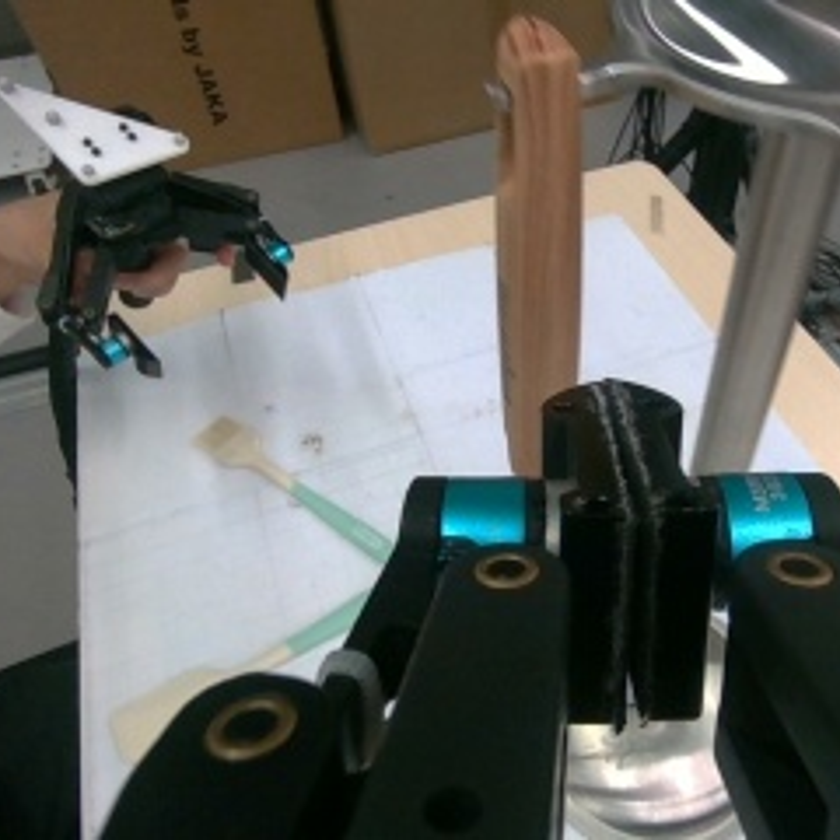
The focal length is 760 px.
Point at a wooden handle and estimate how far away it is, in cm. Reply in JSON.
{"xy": [537, 201], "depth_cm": 13.8}
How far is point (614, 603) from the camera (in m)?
0.083
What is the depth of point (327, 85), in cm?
191.5
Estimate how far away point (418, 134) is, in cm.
196.5
